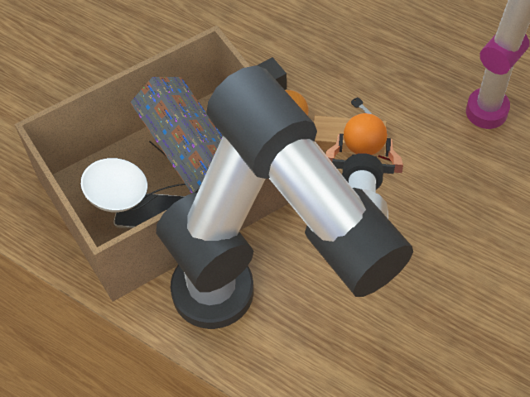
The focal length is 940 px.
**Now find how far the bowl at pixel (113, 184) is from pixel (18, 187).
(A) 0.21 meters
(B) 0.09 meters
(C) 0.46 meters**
(A)

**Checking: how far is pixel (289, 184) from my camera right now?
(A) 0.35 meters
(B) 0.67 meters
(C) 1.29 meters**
(C)

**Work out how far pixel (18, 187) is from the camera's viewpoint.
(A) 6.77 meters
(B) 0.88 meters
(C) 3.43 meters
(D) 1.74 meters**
(D)

